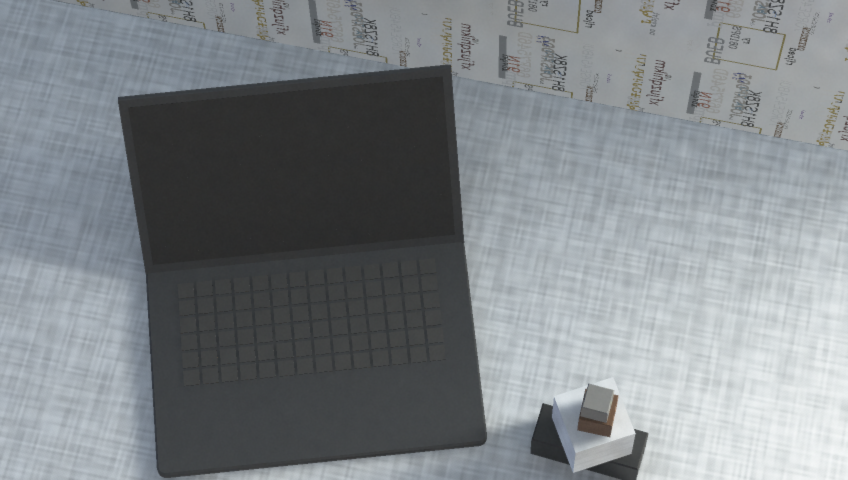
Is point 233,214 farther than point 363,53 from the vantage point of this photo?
No

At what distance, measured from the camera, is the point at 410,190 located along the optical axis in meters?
2.325

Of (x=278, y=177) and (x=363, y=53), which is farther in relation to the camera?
(x=363, y=53)

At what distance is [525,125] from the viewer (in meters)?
2.428

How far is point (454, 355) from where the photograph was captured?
7.584ft

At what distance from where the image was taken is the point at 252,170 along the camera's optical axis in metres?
2.300

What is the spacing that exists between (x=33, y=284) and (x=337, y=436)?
1.176ft

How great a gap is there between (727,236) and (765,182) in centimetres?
7.4

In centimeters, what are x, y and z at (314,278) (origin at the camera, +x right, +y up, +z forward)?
(-11.1, -3.9, 234.7)

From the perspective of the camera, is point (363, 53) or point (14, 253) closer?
point (14, 253)

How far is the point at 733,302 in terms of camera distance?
234.2 cm

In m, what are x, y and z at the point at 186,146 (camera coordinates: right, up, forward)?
(-0.235, 0.092, 2.281)

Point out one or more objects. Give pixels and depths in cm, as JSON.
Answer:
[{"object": "cube", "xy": [586, 443], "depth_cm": 217.4}]

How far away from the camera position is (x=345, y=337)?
2.320 metres

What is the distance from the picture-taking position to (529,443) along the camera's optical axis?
228.5 centimetres

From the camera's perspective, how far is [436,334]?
2.320m

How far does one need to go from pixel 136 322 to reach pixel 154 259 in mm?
67

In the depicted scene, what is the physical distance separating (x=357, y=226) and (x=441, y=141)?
5.02 inches
